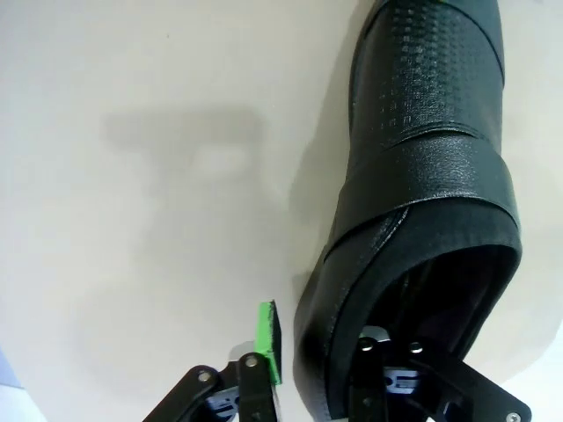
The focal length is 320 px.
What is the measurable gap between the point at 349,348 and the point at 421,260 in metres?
0.04

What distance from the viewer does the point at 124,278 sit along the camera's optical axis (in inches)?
6.38

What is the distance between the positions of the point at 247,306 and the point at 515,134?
0.744ft

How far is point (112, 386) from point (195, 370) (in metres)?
0.14

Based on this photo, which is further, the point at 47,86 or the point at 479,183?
the point at 47,86

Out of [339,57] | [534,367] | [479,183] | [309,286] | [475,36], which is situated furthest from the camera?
[534,367]

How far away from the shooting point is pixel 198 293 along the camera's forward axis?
0.17 metres

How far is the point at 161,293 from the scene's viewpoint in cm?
17.0

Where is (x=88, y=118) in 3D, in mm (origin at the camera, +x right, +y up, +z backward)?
(-100, 55, -131)

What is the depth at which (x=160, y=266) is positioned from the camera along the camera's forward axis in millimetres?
165

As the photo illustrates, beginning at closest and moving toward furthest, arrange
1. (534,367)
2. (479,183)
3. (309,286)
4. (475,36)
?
(479,183) < (475,36) < (309,286) < (534,367)

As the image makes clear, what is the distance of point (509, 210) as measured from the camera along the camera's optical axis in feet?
0.28

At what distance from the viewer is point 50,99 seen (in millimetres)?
122

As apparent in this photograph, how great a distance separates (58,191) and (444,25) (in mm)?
206

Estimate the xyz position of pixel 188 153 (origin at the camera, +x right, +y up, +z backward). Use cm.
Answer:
(-4.9, 3.7, -14.9)

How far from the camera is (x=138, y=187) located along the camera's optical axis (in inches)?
5.86

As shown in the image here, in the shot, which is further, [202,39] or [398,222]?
[202,39]

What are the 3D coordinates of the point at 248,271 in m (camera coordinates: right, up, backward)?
(-0.023, -0.024, -0.177)

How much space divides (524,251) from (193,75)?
28.9 centimetres

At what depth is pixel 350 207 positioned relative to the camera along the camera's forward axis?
4.03 inches

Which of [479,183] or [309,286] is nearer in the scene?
[479,183]

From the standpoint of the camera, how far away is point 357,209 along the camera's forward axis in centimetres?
9.8

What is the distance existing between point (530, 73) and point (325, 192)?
197mm
